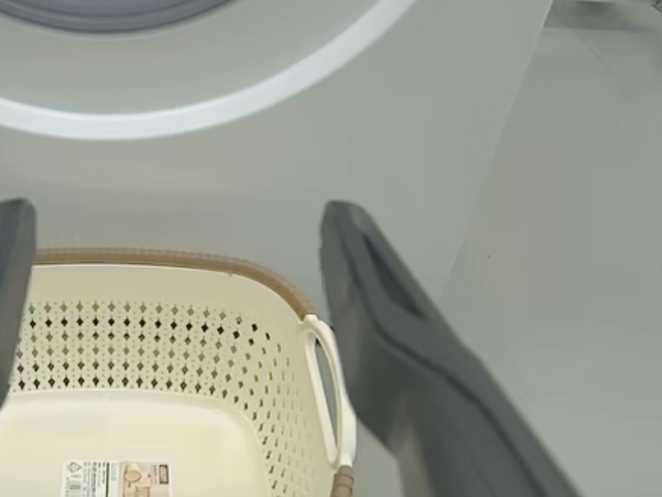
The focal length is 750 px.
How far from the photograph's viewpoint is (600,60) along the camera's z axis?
1218 mm

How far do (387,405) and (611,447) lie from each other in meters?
0.66

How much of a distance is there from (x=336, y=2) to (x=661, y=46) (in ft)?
3.25

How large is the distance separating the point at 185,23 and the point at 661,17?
3.788 feet

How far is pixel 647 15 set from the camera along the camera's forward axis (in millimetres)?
1380

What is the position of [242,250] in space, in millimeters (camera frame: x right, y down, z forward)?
(-71, 2, 602)

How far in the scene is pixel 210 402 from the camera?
622 millimetres

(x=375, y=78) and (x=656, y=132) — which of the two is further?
(x=656, y=132)

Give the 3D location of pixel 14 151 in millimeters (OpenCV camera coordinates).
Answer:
(-225, -66, 502)

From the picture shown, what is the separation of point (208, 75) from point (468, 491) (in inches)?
18.23

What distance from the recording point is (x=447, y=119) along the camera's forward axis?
53.2 centimetres

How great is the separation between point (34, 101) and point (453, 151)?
30.1cm

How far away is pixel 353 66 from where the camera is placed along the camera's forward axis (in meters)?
0.49

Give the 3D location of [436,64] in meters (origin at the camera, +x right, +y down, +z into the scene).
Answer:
(0.069, -0.120, 0.498)

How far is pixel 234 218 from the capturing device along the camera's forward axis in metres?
0.58

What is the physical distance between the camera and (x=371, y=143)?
0.54 metres

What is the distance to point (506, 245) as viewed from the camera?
2.808ft

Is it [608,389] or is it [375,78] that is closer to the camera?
[375,78]

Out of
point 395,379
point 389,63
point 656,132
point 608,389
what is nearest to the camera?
point 395,379

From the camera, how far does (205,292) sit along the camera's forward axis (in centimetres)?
56.7

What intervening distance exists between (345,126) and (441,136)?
68 mm

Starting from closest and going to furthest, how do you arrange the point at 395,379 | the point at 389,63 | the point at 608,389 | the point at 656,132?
the point at 395,379
the point at 389,63
the point at 608,389
the point at 656,132

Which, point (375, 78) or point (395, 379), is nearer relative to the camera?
point (395, 379)
